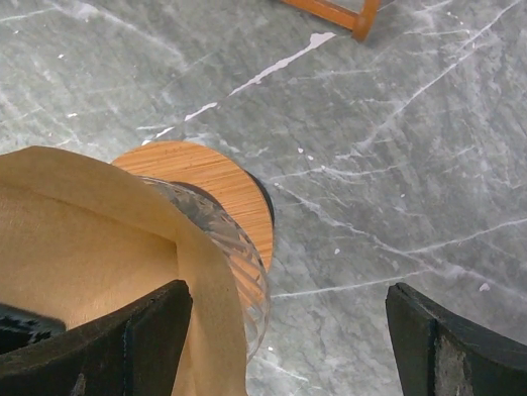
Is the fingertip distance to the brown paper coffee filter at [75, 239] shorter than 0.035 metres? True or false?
False.
